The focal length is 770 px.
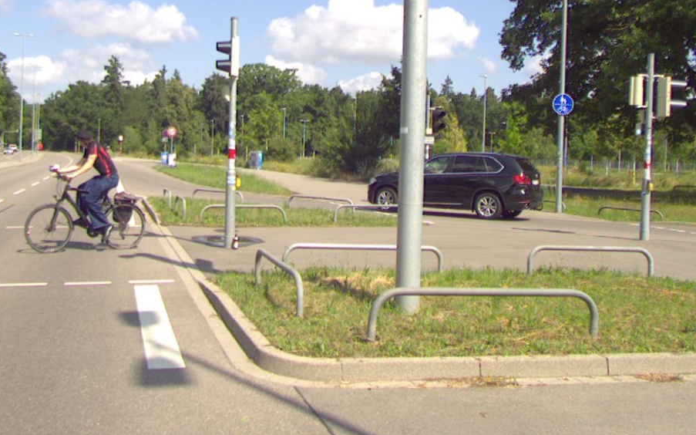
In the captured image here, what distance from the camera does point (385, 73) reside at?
4042 cm

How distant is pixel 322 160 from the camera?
4666 cm

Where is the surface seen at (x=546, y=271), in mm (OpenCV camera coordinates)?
(2431, 624, 9935)

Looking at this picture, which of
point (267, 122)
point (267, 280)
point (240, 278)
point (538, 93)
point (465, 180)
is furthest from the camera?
point (267, 122)

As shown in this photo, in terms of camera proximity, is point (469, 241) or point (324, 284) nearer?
point (324, 284)

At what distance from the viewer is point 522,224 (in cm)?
1816

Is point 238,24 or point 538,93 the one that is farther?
point 538,93

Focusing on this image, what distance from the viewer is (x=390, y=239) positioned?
1358cm

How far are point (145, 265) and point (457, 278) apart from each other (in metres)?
3.87

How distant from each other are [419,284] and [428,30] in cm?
244

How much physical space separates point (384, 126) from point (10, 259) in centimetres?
3280

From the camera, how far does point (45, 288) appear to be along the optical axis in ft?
25.7

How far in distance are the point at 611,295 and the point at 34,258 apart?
706cm

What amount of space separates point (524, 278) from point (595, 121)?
36168 millimetres

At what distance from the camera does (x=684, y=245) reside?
1444cm

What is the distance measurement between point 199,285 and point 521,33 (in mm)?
27484

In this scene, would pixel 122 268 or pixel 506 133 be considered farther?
pixel 506 133

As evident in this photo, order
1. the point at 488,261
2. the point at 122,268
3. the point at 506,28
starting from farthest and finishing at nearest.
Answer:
the point at 506,28 → the point at 488,261 → the point at 122,268

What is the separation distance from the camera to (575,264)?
36.7ft

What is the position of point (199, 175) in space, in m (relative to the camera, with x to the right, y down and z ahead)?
(-8.17, -2.21, 41.23)

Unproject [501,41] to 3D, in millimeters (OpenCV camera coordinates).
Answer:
(6352, -7153, 32700)

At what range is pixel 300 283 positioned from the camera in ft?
24.9

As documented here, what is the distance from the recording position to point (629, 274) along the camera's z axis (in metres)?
9.54
